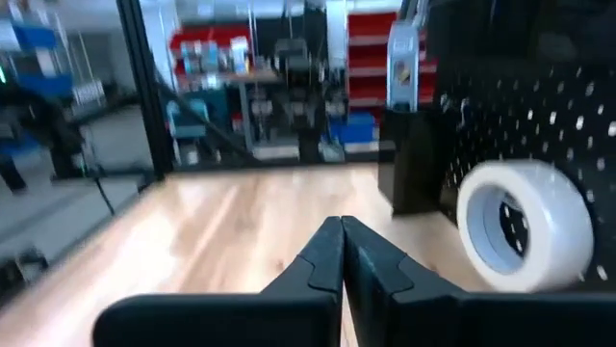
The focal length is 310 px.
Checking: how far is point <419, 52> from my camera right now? 40.5 centimeters.
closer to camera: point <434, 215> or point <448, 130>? Point <448, 130>.
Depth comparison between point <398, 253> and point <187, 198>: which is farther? Point <187, 198>.
